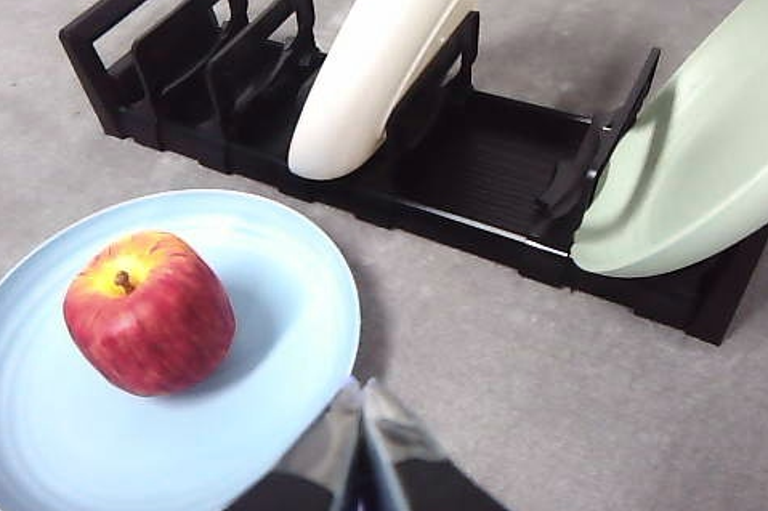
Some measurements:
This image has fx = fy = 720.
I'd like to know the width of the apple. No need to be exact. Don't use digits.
six centimetres

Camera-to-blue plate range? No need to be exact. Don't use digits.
thirty-five centimetres

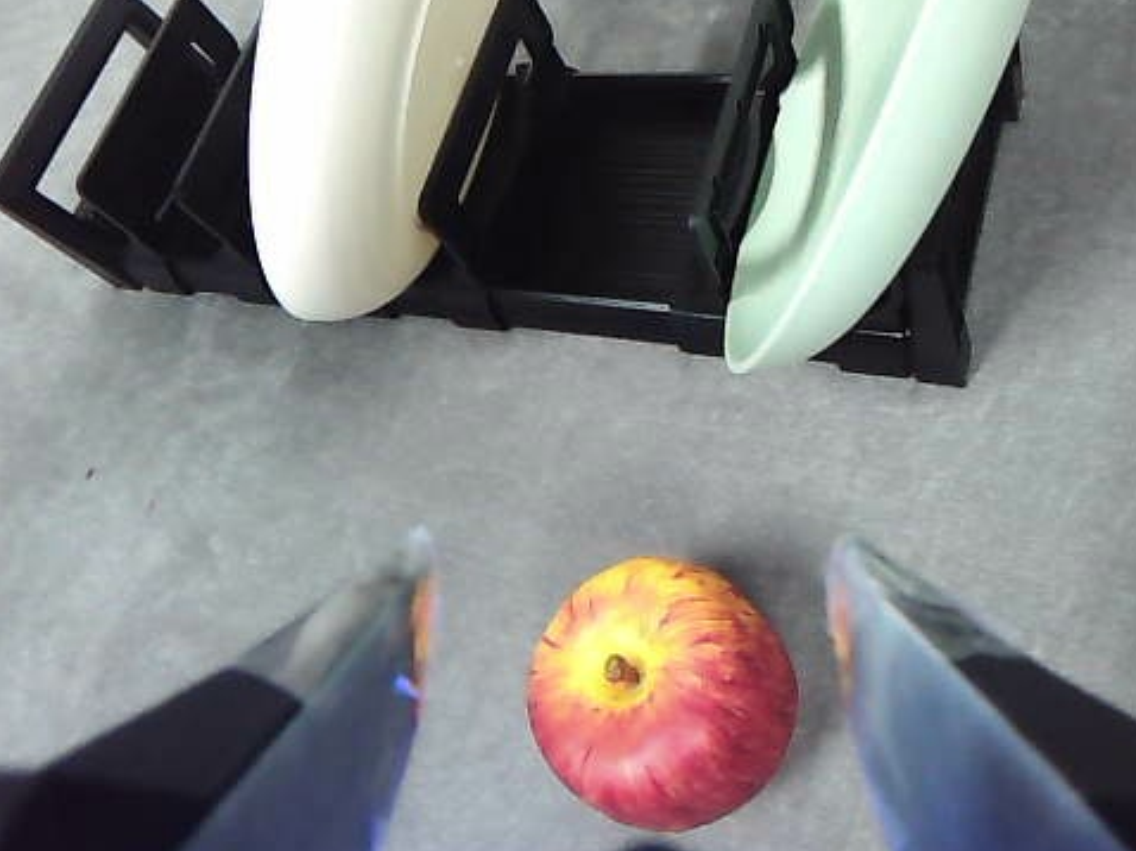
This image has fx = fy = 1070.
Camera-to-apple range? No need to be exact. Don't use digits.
twenty-seven centimetres

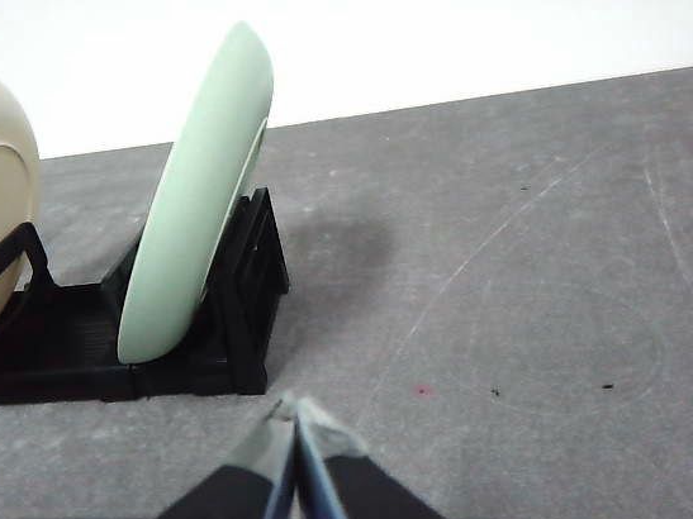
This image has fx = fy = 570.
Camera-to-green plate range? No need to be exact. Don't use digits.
twenty-four centimetres

